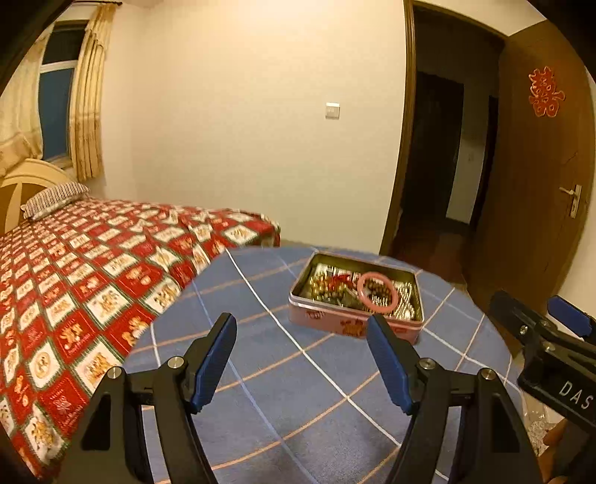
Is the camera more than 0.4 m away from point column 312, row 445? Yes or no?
No.
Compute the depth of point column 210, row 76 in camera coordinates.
In camera coordinates, point column 210, row 76 has a depth of 1.212 m.
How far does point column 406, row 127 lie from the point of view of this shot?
Looking through the camera, point column 406, row 127 is about 1.116 m away.
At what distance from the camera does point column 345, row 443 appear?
Point column 345, row 443 is at a depth of 0.171 m.
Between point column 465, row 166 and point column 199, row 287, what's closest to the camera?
Of point column 465, row 166 and point column 199, row 287, the shallower in depth is point column 199, row 287.
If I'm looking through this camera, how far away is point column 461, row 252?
From the viewpoint of this photo, point column 461, row 252 is 2.022 m away.
